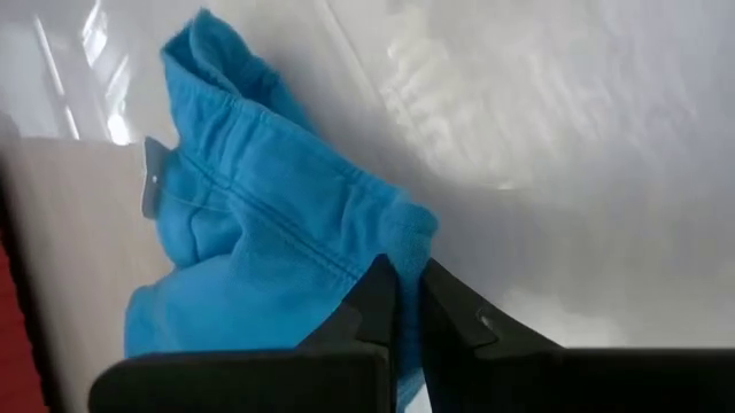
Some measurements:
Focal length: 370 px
Of the two, the spot at pixel x=7, y=252 and the spot at pixel x=706, y=247, which is closest to the camera?
The spot at pixel x=706, y=247

The spot at pixel x=123, y=211 is how far from the camera?
About 296 mm

camera to the spot at pixel x=396, y=68 distance pls
About 165 mm

Depth estimate for the spot at pixel x=369, y=68, please.
About 172 mm

What distance separates the spot at pixel x=497, y=113 from the camera?
About 142 mm

Estimate, in the real 3D scene, the distance from the spot at pixel x=396, y=68 to the spot at pixel x=123, y=211.
About 256 mm

